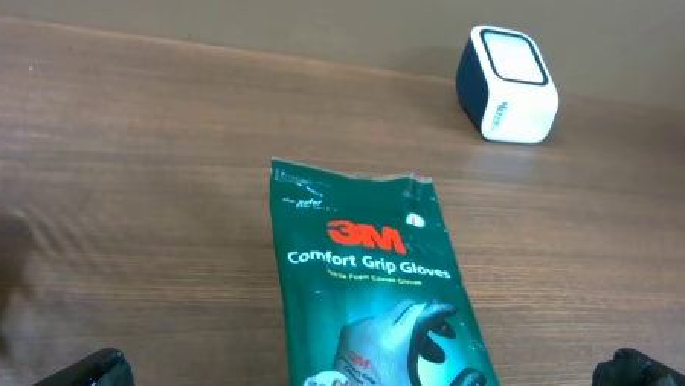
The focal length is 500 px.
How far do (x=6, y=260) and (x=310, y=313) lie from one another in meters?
0.184

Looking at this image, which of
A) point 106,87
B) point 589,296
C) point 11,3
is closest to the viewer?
point 589,296

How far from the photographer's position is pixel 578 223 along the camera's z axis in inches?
17.77

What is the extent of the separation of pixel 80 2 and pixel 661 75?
0.772m

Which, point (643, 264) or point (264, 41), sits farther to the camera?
point (264, 41)

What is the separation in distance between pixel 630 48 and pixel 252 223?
603 millimetres

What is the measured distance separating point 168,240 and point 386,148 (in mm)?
231

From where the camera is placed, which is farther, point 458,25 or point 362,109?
point 458,25

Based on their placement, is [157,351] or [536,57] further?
[536,57]

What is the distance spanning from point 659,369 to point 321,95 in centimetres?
49.2

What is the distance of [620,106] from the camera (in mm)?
715

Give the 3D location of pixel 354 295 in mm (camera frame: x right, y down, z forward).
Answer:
(8, 62, 300)

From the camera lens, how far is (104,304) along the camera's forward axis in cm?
29.1

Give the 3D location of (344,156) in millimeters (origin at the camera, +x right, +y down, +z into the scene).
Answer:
(2, -34, 462)

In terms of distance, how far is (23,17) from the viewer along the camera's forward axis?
54.9 centimetres

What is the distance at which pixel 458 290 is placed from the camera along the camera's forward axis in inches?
12.81

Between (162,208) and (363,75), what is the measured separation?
331mm

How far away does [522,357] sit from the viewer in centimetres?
31.6

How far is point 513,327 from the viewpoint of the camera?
0.335 m

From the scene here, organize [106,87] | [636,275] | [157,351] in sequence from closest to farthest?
[157,351] < [636,275] < [106,87]

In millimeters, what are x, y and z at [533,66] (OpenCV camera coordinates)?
(215, -143, 546)

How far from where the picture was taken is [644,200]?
510 mm

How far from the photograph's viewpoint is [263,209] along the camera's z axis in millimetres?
382
